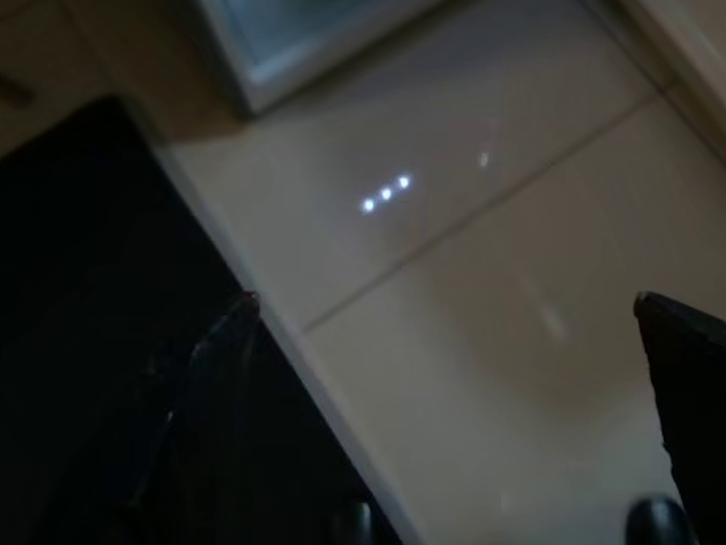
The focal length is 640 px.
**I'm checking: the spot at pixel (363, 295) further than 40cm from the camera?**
Yes.

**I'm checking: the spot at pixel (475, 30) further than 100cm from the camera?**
No.

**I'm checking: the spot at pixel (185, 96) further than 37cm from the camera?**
Yes.

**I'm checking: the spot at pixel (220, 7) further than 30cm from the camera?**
Yes.

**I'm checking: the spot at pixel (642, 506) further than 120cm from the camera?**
No.

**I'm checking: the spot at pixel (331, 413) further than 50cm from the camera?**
Yes.

